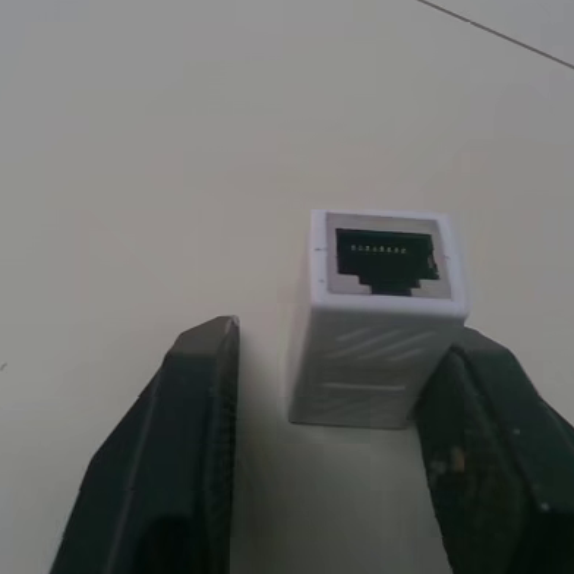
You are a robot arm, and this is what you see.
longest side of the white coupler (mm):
34
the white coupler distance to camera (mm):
72
